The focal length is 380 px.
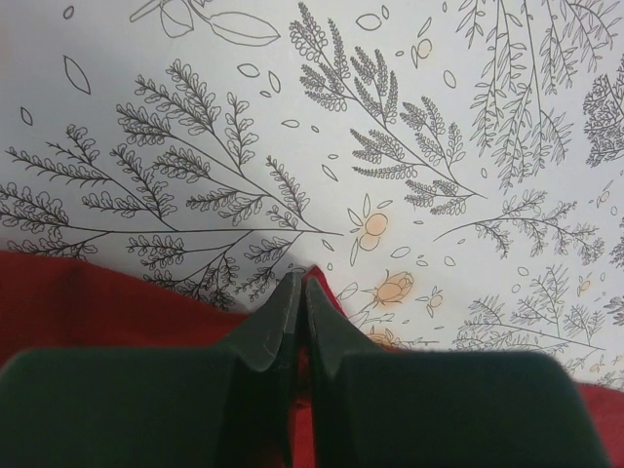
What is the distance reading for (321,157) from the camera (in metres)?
0.137

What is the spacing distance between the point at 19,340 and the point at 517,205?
213mm

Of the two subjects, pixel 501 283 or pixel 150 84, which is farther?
pixel 501 283

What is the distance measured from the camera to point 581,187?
19.3cm

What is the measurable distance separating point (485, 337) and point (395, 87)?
163mm

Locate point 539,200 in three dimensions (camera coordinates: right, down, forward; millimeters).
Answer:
(116, -18, 186)

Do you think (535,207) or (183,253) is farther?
(535,207)

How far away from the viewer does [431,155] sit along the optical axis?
0.501ft

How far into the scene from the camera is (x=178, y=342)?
0.150 m

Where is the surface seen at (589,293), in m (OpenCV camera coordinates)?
(0.183, 0.036, 0.243)

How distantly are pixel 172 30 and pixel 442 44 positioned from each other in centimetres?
9.0

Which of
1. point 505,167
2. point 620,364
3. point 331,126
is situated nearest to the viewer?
point 331,126

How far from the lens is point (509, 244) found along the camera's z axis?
193 millimetres

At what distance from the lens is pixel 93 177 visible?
115mm

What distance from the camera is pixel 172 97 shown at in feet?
0.368

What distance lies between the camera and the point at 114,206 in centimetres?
12.1

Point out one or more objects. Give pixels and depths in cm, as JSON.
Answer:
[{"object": "red cloth", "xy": [88, 302], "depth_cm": 13.1}]

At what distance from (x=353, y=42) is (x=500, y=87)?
6.7cm
